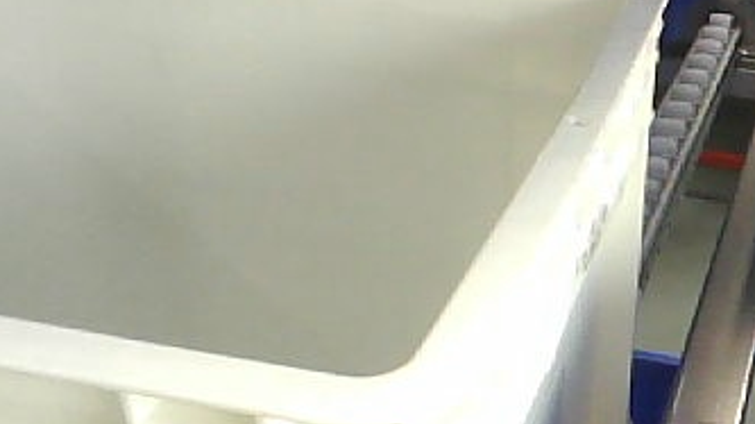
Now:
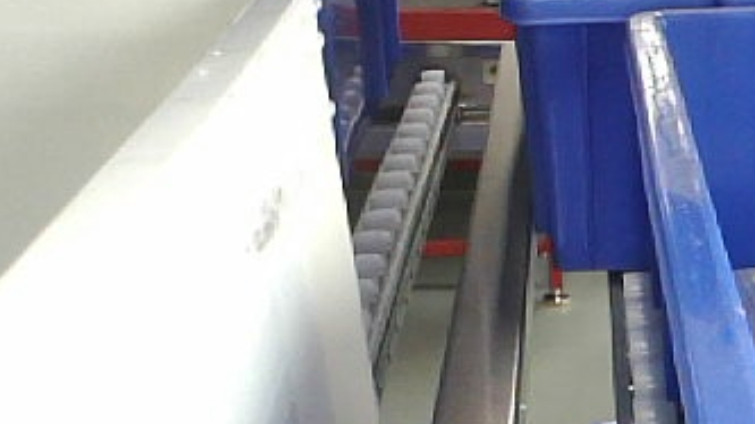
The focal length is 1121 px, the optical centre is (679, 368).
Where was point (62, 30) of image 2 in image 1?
[440, 15]
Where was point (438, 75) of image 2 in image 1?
[726, 20]
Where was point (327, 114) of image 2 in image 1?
[645, 125]
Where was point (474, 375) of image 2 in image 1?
[714, 351]
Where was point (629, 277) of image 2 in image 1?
out of view
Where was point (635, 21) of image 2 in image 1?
out of view
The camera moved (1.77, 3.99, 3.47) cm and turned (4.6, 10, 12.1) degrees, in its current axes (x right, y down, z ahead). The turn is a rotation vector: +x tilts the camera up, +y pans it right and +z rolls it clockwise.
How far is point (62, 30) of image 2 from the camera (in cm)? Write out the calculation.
Match in image 1: (440, 15)
Lens distortion: small
Without the rotation = (440, 15) rotated by (-4.6, -10, -12.1) degrees = (170, 174)
Disparity in y = 174 − 30 = 144 px
Pixels from centre = 174 − 368 = -194 px
Depth = (focal length × move down − pixels from centre × move ahead) ÷ disparity = (1121 × 3.99 − (-194) × 3.47) ÷ 144 = (4472.79 − (-673.18)) ÷ 144 = 5145.97 ÷ 144 = 35.7 cm
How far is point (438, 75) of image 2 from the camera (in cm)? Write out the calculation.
Match in image 1: (726, 20)
Lens distortion: small
Without the rotation = (726, 20) rotated by (-4.6, -10, -12.1) degrees = (467, 131)
Disparity in y = 131 − 75 = 56 px
Pixels from centre = 131 − 368 = -237 px
Depth = (focal length × move down − pixels from centre × move ahead) ÷ disparity = (1121 × 3.99 − (-237) × 3.47) ÷ 56 = (4472.79 − (-822.39)) ÷ 56 = 5295.18 ÷ 56 = 94.6 cm
